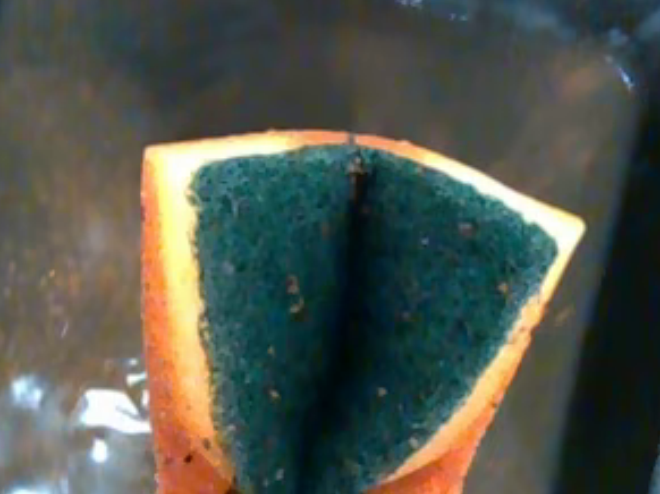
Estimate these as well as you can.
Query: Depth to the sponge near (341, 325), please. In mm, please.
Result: 84
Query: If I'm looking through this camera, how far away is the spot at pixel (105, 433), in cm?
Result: 19.1
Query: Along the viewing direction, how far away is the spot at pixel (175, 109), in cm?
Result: 19.0
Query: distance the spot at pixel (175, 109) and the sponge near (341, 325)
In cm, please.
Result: 12.2
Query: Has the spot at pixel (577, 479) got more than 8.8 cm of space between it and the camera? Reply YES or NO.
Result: YES
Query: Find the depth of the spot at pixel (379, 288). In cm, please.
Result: 8.5
